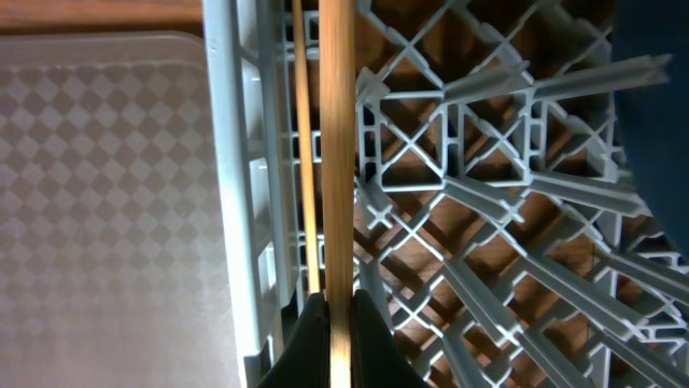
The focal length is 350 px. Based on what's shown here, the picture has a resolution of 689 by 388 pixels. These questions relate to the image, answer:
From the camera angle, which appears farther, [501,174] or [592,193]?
[501,174]

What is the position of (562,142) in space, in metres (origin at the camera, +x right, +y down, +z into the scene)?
(0.135, -0.030, 0.212)

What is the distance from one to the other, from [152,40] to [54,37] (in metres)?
0.06

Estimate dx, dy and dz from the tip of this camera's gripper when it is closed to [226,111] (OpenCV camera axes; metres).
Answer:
(-0.042, -0.064, 0.032)

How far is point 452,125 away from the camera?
0.691 ft

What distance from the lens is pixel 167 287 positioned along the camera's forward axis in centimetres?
23.6

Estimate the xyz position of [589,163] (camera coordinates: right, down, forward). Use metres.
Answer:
(0.153, -0.018, 0.214)

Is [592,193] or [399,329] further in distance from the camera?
[399,329]

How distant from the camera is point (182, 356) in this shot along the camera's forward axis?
24.4cm

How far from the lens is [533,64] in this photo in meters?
0.21

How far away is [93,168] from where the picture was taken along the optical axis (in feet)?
0.73

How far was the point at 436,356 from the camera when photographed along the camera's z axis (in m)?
0.23

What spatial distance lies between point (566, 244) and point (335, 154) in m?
0.22

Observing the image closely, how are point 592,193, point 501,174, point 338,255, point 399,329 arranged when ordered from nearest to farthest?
point 338,255
point 592,193
point 501,174
point 399,329

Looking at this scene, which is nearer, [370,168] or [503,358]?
[370,168]

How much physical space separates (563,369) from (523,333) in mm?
30

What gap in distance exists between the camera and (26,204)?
22.8 cm

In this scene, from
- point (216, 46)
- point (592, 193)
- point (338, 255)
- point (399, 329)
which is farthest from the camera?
point (399, 329)

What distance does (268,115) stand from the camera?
0.17 meters

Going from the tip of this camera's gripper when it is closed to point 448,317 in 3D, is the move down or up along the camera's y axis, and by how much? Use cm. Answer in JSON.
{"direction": "down", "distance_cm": 5.1}

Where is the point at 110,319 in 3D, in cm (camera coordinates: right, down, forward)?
(-16.0, 8.8, 24.0)

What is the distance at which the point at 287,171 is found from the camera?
0.644ft

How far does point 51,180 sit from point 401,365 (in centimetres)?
26.1

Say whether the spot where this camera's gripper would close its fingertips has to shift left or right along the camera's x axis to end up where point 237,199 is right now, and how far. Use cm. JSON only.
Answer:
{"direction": "left", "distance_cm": 3.9}

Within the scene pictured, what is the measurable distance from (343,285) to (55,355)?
0.896ft

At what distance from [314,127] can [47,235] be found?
0.19 m

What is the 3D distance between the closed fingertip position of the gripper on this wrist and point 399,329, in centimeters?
16.1
